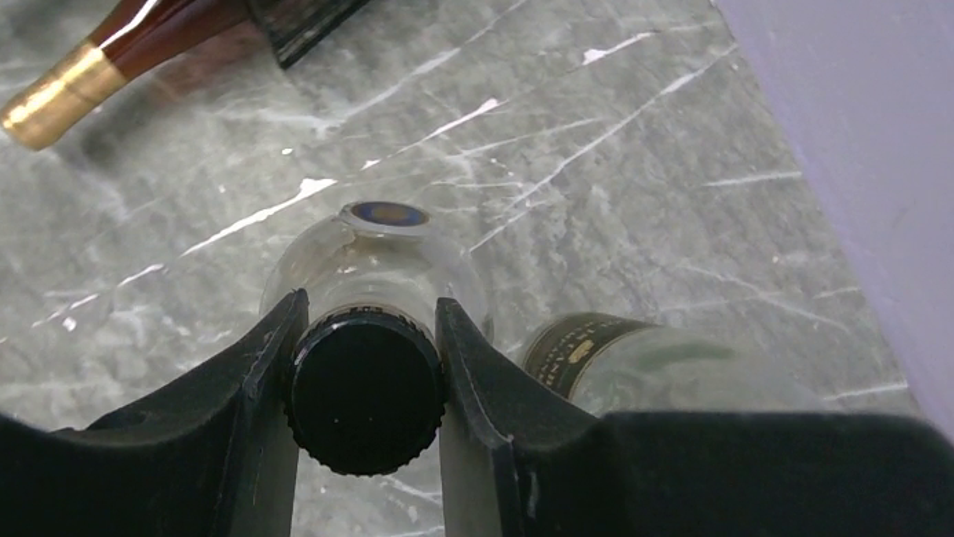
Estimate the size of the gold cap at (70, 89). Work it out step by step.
Actual size ≈ 6.3 cm
Endpoints: (13, 137), (108, 59)
Apparent size = sqrt((108 - 13)^2 + (137 - 59)^2) = 123 px
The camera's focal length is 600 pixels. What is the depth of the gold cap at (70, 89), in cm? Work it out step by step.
Distance from the camera = focal length * actual size / apparent size = 600 * 6.3 / 123 = 30.7 cm
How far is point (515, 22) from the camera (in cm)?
37.4
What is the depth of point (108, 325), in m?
0.350
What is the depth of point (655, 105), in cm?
37.6
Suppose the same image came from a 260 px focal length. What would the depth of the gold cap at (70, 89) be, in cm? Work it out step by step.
Distance from the camera = focal length * actual size / apparent size = 260 * 6.3 / 123 = 13.3 cm
